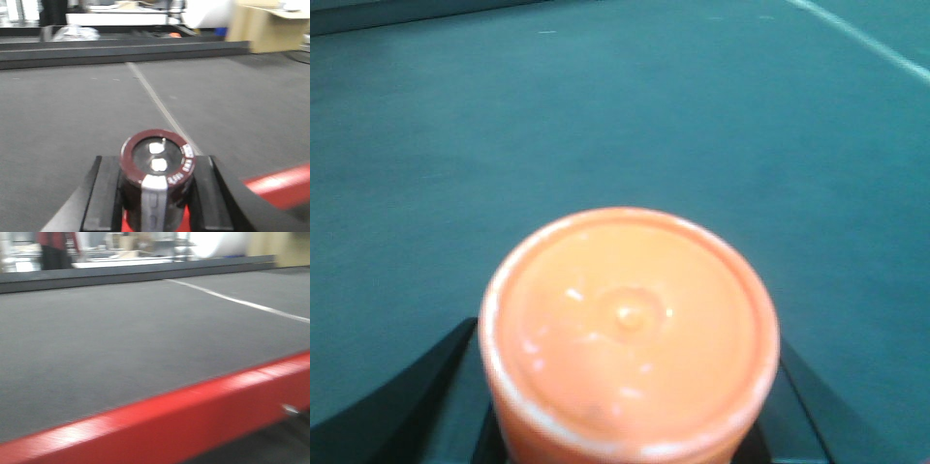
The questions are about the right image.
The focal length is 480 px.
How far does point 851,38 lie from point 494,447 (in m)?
0.911

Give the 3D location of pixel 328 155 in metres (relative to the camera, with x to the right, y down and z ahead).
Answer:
(-0.339, -0.069, 0.579)

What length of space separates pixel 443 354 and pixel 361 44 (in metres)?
0.825

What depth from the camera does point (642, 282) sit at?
0.087m

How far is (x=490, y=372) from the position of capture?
0.074 metres

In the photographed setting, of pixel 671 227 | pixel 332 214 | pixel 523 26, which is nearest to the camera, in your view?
pixel 671 227

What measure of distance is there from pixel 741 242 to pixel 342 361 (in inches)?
14.71

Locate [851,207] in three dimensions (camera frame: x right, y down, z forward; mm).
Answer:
(263, -7, 532)

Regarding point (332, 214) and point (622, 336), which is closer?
point (622, 336)

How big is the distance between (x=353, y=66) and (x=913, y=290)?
0.775 metres

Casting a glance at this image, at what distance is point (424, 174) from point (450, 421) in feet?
1.675

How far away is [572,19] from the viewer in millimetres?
849

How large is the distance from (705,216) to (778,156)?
5.84 inches

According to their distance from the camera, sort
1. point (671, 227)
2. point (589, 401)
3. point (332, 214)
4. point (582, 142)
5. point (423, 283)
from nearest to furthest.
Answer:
point (589, 401) < point (671, 227) < point (423, 283) < point (332, 214) < point (582, 142)

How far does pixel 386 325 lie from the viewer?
41.2 cm

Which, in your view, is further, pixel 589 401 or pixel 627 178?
pixel 627 178

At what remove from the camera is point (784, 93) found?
2.290 ft

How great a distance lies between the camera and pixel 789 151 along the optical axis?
60.3 cm

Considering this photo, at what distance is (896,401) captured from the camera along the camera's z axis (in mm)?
375

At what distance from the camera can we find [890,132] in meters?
0.636

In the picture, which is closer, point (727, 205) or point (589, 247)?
point (589, 247)

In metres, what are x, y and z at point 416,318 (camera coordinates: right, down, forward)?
(-0.169, 0.091, 0.417)

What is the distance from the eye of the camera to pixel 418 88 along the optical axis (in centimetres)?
68.4
